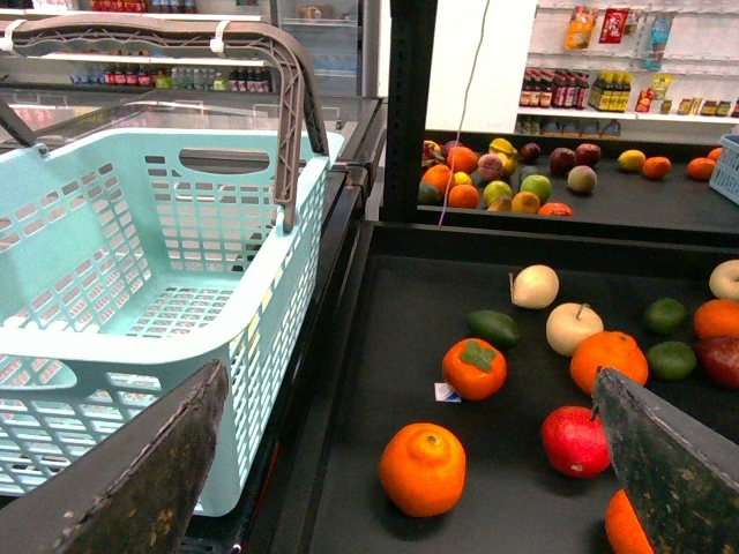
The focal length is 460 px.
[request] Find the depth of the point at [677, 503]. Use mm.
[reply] 77 mm
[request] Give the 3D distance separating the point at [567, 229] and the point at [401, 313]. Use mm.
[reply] 449 mm
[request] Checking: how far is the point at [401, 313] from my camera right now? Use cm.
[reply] 79.5 cm
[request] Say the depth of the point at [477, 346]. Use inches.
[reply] 24.8 in
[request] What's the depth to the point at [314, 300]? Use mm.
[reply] 559 mm
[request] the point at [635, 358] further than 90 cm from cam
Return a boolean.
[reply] False
